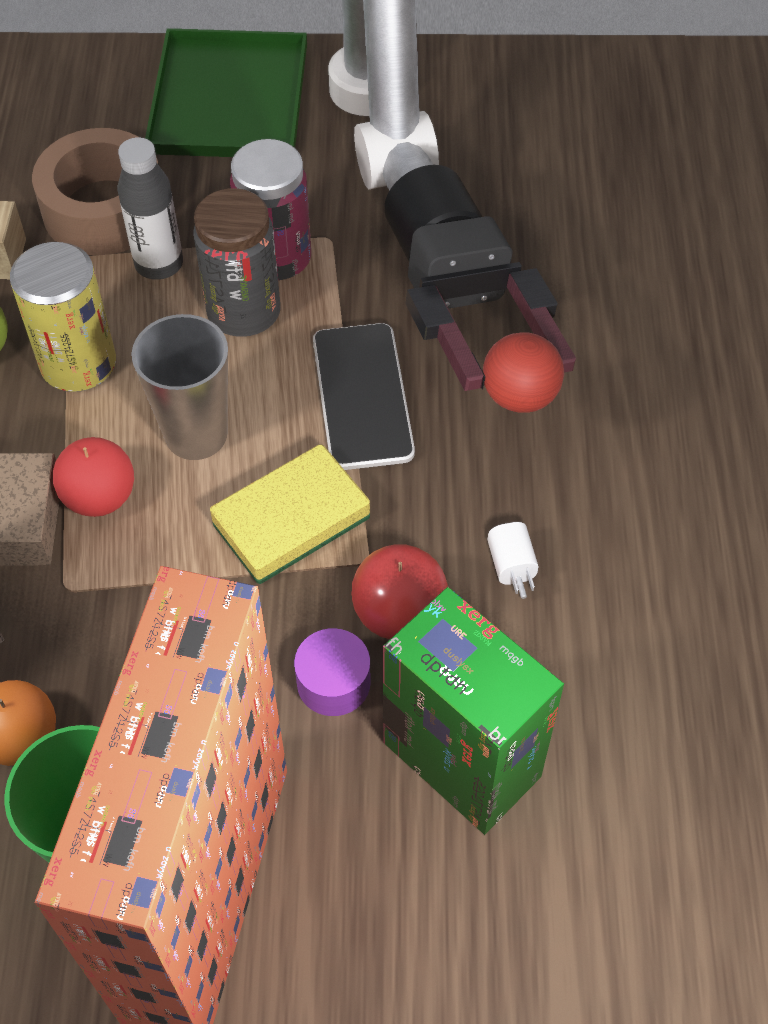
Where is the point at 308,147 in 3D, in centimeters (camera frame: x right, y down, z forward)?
(-7.3, -35.4, 137.5)

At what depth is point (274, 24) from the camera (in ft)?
9.292

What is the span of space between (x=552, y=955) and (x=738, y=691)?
24.8 centimetres

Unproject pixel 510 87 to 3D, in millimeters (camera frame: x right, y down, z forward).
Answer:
(127, -425, 1419)

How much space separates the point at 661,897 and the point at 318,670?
28.9 cm

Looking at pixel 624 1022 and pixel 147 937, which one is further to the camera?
pixel 624 1022

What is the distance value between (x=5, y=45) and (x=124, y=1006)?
1001mm

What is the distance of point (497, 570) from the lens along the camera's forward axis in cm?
110.5

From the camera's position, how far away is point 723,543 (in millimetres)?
1135

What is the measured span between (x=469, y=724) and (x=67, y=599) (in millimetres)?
381

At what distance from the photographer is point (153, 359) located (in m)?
1.131

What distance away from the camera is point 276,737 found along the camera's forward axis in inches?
37.75

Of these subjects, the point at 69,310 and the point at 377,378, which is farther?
the point at 377,378

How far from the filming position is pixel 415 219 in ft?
3.881

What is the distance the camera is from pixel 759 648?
42.74 inches

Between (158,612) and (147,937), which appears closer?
(147,937)

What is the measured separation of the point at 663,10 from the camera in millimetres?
2852
